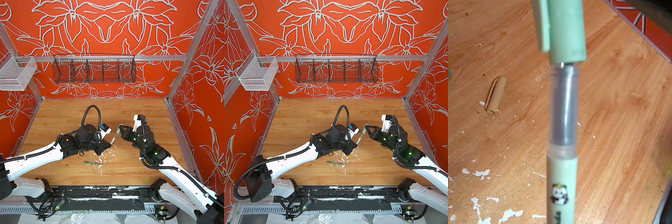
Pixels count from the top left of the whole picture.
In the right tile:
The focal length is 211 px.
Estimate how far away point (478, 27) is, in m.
0.345
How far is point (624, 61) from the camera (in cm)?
43.8
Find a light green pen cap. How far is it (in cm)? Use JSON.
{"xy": [564, 5], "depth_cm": 6.2}
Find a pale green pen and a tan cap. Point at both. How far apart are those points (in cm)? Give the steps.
Pale green pen: pixel (561, 190), depth ≈ 7.5 cm
Tan cap: pixel (495, 95), depth ≈ 30.2 cm
Offset across the image ≈ 11.4 cm
Depth offset = 30.2 − 7.5 = 22.7 cm
Total distance = √(offset across the image² + depth offset²) = √(11.4² + 22.7²) = 25.4 cm
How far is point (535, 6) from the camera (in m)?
0.067
